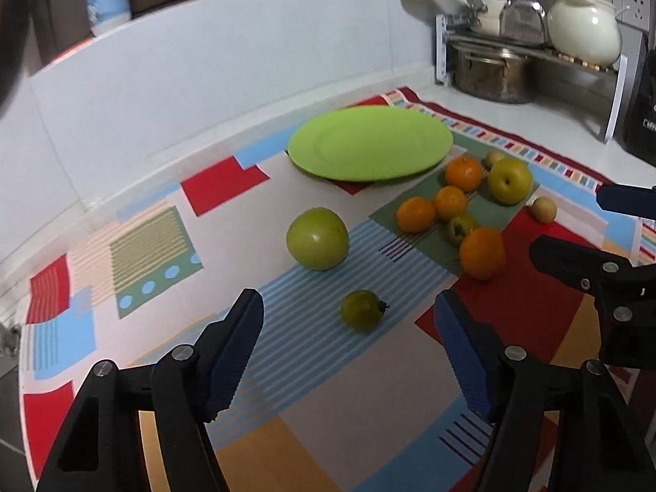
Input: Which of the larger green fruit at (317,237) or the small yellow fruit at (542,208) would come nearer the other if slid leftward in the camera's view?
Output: the small yellow fruit
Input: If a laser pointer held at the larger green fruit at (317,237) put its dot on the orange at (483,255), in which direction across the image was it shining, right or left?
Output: right
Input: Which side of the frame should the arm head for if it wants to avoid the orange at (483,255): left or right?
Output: left
